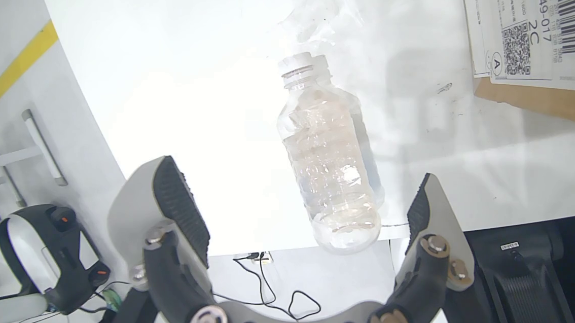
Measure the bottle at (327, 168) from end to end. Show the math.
Actual span ≈ 17.7 cm
Endpoints: (295, 55), (351, 252)
Apparent span = sqrt((351 - 295)^2 + (252 - 55)^2) = 205 px
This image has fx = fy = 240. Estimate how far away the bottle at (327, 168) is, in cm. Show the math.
Distance = focal length * actual span / apparent span = 240 * 17.7 / 205 = 20.7 cm
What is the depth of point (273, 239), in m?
0.32
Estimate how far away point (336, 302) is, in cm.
116.0
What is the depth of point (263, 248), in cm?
33.1
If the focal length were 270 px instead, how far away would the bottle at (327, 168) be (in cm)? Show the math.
Distance = focal length * actual span / apparent span = 270 * 17.7 / 205 = 23.3 cm
